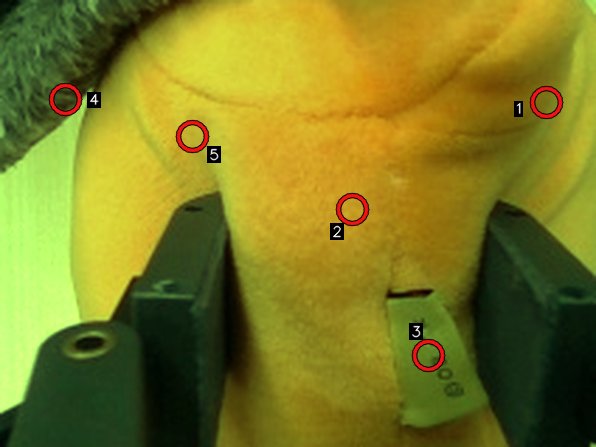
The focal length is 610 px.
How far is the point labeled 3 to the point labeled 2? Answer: About 2.2 centimeters
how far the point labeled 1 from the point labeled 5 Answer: About 5.2 centimeters
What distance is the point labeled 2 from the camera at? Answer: About 7.6 centimeters
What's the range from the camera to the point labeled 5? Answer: About 9.6 centimeters
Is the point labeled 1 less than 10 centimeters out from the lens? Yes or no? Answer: Yes
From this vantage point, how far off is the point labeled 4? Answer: About 10.3 centimeters
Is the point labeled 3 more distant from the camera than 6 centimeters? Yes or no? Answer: Yes
